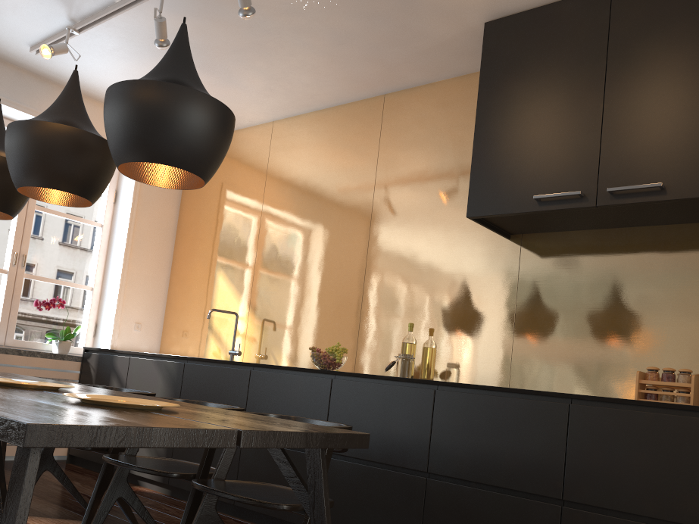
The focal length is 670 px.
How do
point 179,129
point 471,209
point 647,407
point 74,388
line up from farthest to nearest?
point 471,209 → point 74,388 → point 647,407 → point 179,129

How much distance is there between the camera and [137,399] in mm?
2217

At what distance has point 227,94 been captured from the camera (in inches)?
192

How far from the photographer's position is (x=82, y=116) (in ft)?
8.53

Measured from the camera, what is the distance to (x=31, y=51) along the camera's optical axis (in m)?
4.48

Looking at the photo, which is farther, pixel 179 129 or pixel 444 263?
pixel 444 263

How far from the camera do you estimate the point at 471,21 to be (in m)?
3.65

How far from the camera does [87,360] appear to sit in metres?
5.00

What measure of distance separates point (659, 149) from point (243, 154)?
3.36m

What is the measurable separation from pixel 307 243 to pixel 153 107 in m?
2.82

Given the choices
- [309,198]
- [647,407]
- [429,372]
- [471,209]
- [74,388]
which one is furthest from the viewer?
[309,198]

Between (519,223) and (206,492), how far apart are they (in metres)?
2.12

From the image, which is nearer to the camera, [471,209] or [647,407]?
[647,407]

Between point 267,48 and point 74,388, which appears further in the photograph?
point 267,48

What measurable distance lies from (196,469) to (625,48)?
2649 mm

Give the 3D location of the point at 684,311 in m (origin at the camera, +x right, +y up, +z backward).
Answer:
(1.56, -0.23, -3.14)

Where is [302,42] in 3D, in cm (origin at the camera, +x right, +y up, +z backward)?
(-28, 129, -404)

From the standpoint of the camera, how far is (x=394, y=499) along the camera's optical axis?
3.07 metres

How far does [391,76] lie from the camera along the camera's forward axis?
4.35 metres

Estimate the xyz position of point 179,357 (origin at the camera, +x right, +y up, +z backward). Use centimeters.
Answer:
(-110, -62, -430)

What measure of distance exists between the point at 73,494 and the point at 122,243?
2485mm

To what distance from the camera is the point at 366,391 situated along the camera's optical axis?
3.31m

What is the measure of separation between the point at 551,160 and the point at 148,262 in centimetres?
357
